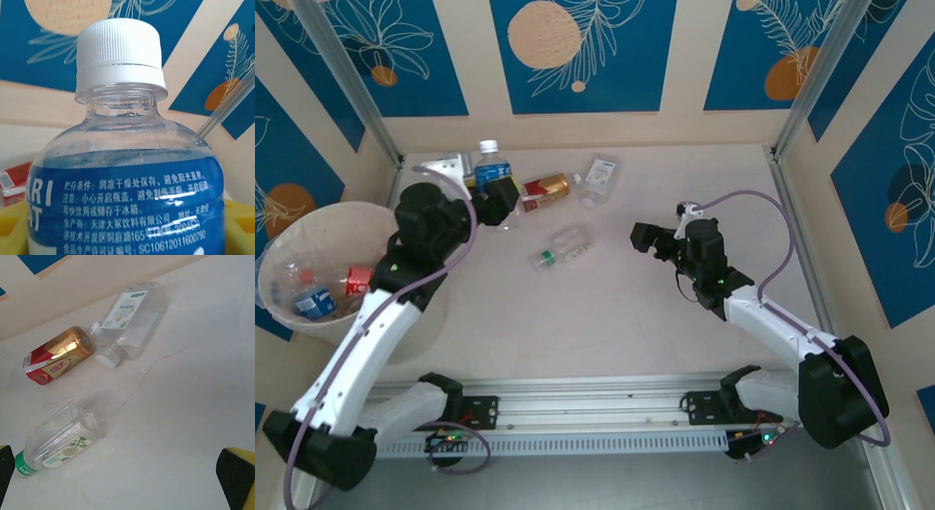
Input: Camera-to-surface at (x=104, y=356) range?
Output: About 343 millimeters
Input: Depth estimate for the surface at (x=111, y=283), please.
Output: About 498 millimeters
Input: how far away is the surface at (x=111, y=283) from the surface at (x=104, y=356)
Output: About 250 millimeters
